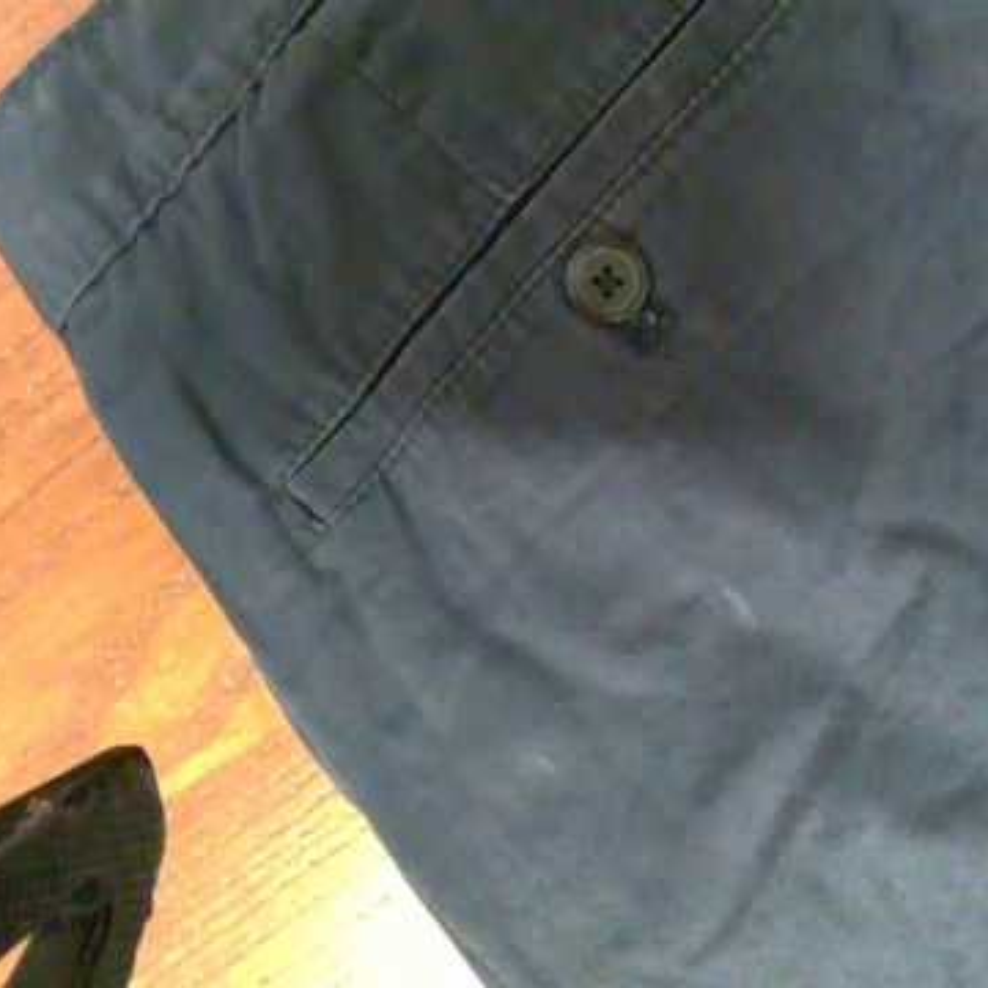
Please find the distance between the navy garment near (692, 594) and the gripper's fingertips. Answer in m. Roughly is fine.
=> 0.08 metres from the fingertips.
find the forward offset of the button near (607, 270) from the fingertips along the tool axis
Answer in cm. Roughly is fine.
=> Approx. 9 centimetres.
